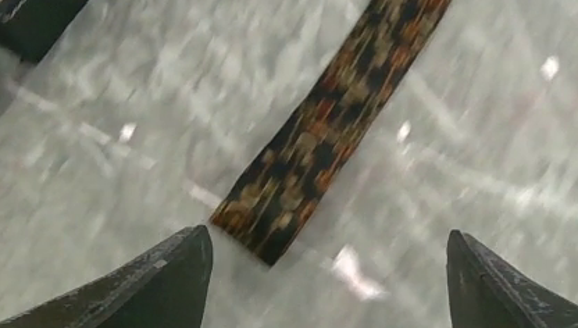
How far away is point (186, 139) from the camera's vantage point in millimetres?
308

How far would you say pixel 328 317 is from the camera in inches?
11.35

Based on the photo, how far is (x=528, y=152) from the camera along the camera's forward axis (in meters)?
0.329

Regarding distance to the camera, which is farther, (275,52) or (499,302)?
(275,52)

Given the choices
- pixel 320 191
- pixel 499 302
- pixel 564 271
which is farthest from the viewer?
pixel 564 271

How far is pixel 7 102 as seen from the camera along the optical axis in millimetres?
304

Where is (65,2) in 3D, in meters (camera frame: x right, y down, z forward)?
(-0.108, -0.079, 0.307)

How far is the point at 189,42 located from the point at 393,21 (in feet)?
0.368

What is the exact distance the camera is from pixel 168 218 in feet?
0.967

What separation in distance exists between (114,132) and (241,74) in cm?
7.1

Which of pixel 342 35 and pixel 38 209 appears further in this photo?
pixel 342 35

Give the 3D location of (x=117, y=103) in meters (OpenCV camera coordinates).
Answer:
(-0.084, -0.030, 0.310)

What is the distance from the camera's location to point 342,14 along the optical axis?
0.342 m

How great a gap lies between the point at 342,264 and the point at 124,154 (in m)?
0.120

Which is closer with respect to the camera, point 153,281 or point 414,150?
point 153,281

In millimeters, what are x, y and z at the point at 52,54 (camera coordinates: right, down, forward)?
(-117, -55, 314)

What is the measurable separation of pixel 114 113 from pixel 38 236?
6.9 cm

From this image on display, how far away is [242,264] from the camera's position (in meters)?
0.291

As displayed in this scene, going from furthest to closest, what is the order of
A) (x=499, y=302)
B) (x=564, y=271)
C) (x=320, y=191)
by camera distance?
(x=564, y=271) → (x=320, y=191) → (x=499, y=302)

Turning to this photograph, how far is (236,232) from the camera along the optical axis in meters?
0.269

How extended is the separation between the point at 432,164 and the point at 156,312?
23.3 cm

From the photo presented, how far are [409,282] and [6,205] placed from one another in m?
0.194

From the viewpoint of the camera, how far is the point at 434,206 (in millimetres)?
312
